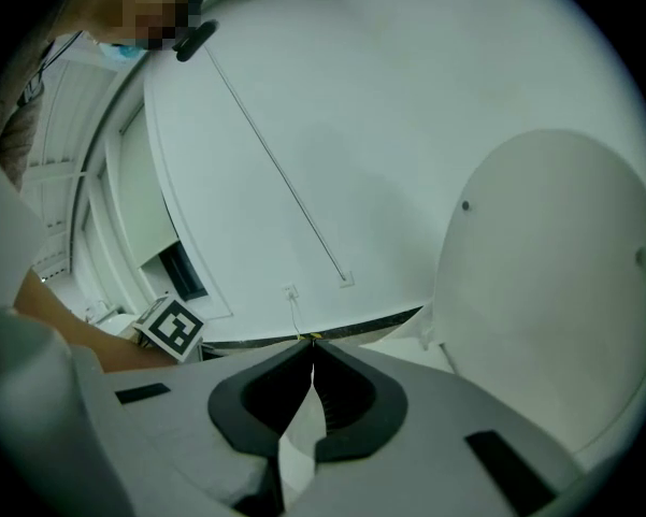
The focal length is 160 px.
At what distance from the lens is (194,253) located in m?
0.952

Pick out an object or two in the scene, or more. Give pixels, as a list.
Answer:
- upright lid (551,291)

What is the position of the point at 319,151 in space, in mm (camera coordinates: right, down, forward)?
(-12, -516, 690)

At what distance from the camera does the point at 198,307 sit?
3.921 ft

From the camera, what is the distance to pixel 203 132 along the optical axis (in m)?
0.672

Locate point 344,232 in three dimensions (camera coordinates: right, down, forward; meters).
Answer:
(0.111, -0.132, 0.819)

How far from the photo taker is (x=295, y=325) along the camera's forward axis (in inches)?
41.43

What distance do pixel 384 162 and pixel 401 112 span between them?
0.947 feet

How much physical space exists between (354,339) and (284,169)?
105.8cm

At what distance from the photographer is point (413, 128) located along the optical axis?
609 millimetres

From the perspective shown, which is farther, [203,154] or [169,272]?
[169,272]

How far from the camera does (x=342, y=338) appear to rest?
1002 millimetres

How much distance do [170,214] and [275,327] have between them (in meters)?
1.127

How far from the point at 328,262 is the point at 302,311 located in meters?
0.373

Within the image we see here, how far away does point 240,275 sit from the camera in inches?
38.07

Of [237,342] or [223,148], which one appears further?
[237,342]

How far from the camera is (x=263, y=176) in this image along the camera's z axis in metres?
0.751

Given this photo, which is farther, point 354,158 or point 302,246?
point 302,246
